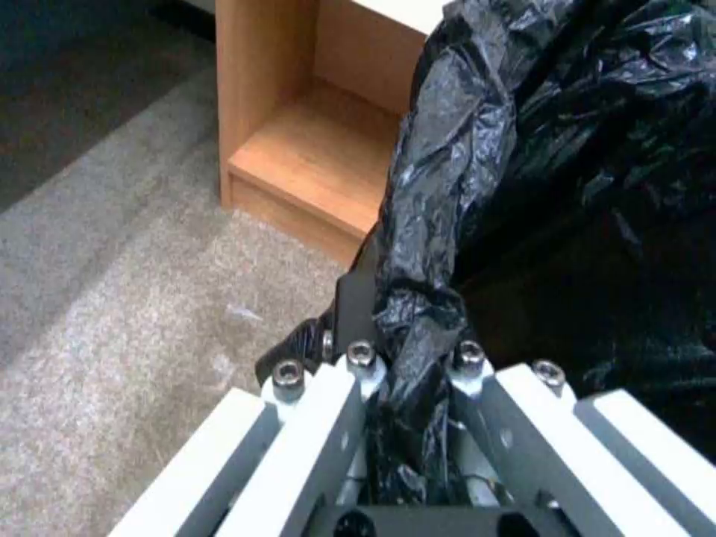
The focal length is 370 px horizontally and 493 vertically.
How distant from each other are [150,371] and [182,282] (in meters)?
0.10

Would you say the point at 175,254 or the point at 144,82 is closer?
the point at 175,254

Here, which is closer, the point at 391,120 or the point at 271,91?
the point at 271,91

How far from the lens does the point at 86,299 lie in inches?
17.29

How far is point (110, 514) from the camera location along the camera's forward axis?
32.9cm

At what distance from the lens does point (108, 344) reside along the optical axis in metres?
0.41

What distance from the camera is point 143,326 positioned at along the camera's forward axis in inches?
17.21

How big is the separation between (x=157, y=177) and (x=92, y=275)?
0.550 feet

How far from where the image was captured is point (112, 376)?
0.40 metres

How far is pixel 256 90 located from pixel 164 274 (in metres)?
0.24

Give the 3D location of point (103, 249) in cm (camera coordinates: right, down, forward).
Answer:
(-33.9, -1.9, 48.5)

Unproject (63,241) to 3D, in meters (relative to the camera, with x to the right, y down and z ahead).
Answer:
(-0.387, -0.027, 0.477)

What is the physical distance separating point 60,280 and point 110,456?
0.653ft

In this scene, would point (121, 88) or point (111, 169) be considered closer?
point (111, 169)

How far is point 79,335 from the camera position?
41.3cm

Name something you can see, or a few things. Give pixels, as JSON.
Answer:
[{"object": "black bag", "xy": [567, 180]}]

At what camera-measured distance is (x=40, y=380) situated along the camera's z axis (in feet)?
1.24

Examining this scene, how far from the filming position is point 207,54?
2.737 ft
